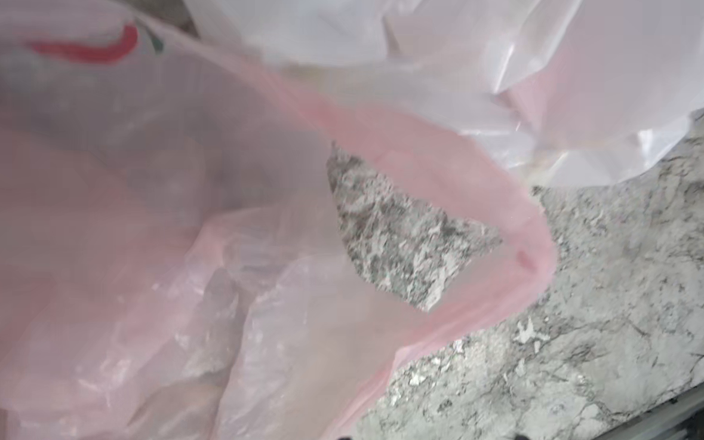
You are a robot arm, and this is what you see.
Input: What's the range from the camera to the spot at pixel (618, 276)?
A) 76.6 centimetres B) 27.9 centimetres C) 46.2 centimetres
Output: B
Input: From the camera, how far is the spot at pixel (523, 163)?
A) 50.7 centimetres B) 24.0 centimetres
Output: B
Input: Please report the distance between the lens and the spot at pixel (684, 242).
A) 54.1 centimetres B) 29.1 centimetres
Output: B
